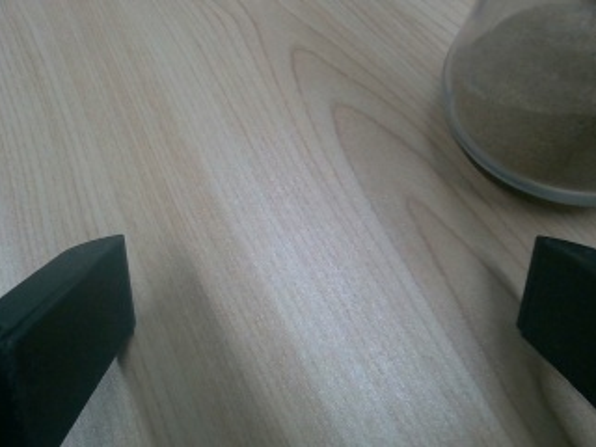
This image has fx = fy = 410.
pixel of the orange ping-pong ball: Not in frame.
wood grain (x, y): (267,231)
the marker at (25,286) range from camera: Marker not visible.
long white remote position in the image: Not in the image.
